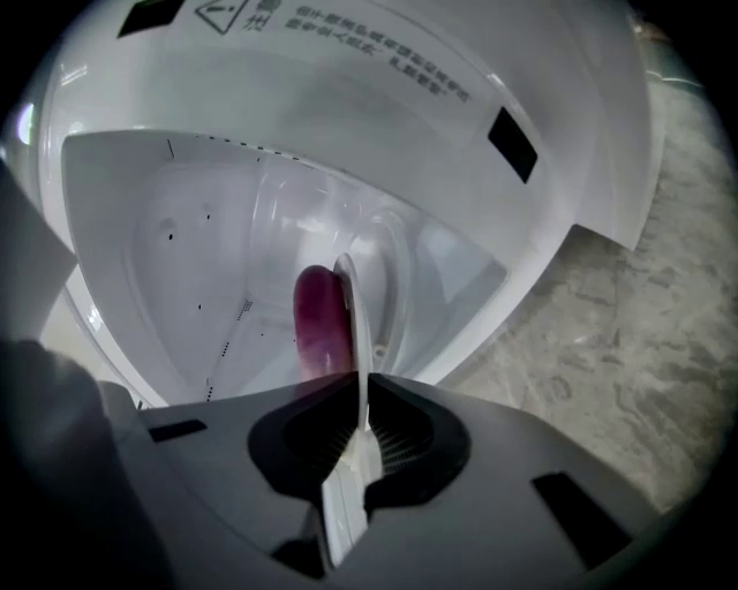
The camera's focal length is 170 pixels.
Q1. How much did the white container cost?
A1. Can't tell from the photo

Q2. The purple eggplant @ (318, 322) is how far from the camera?
A2. The purple eggplant @ (318, 322) appears at a camera distance of 121mm.

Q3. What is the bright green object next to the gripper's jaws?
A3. The object next to the jaws is purple, not bright green.

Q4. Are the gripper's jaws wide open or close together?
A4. Close together

